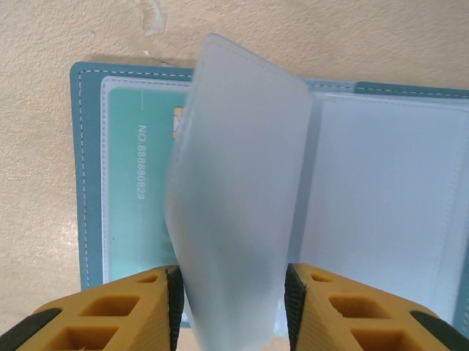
(1) Is it true that the part of the card holder at pixel <86, 176> is anywhere but the right half of the image?
Options: yes | no
Solution: yes
(2) Would tapping the card holder at pixel <86, 176> from the left move it closer to the middle of the image?
Options: yes | no
Solution: yes
